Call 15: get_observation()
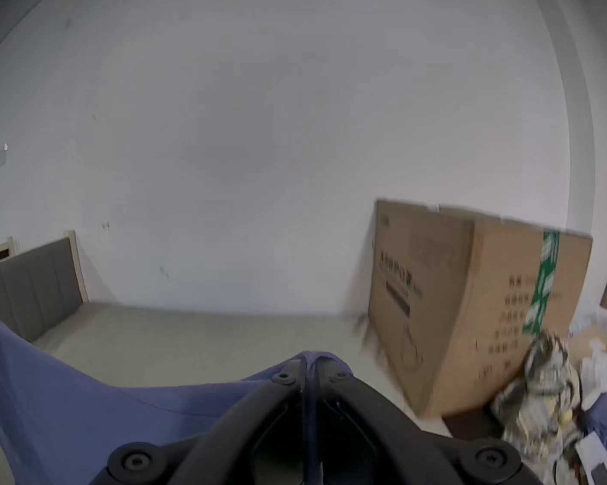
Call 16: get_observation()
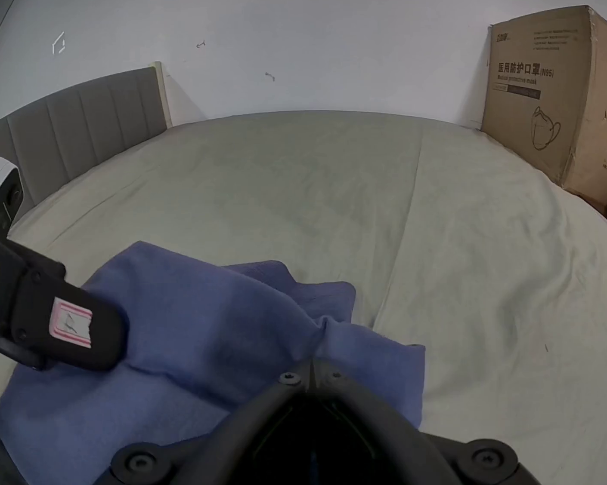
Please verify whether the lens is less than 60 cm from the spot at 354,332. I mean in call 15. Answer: nope
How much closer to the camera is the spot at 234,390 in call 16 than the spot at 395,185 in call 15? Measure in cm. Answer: 83.0
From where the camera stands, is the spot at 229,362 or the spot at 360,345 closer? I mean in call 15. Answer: spot at 229,362
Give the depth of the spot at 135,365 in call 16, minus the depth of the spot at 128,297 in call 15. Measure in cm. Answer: -91.1
